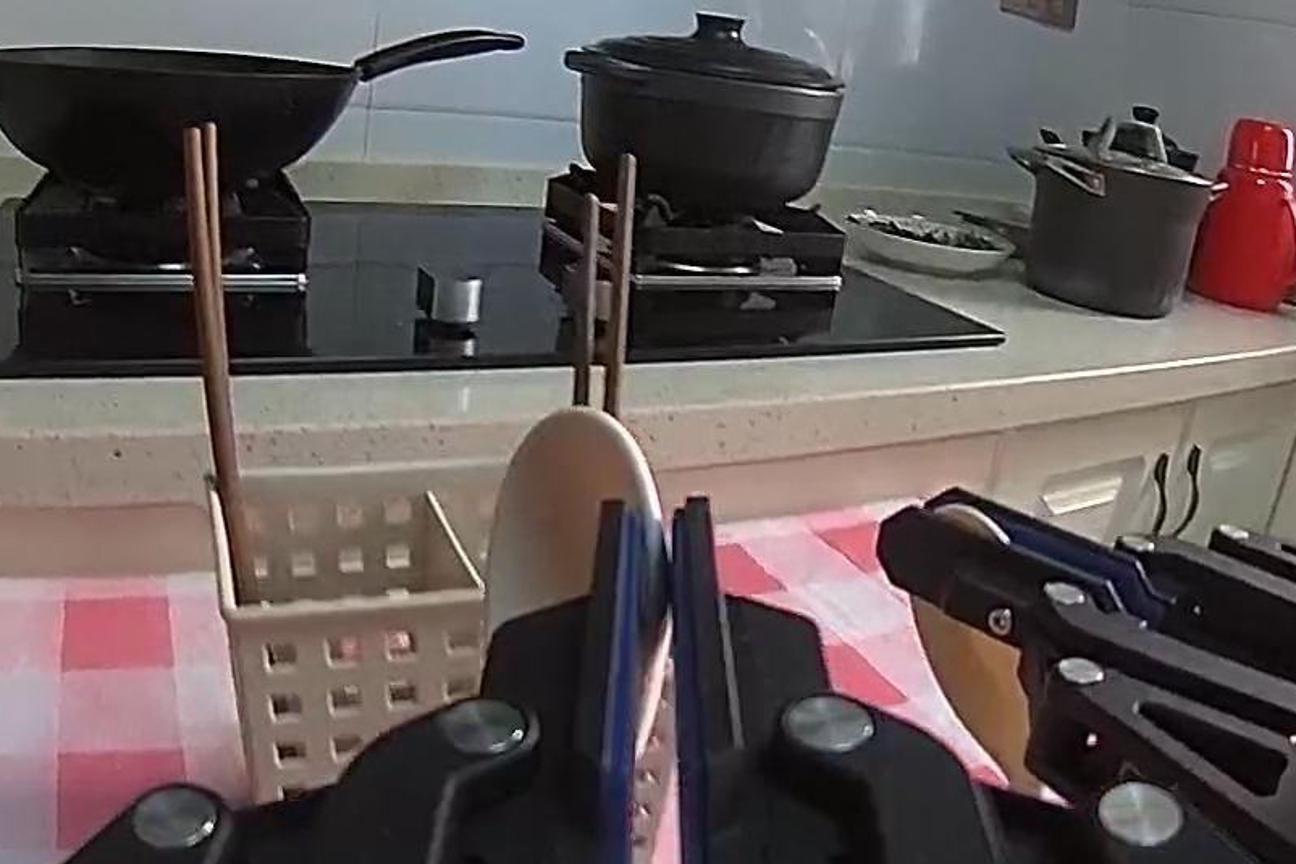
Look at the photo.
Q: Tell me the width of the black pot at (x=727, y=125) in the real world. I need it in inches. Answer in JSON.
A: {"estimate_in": 6.2}
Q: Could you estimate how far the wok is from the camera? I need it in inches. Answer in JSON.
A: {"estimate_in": 22.3}
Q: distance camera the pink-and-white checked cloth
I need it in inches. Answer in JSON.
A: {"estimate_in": 13.6}
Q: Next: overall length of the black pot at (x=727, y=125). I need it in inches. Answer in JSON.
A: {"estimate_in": 8.8}
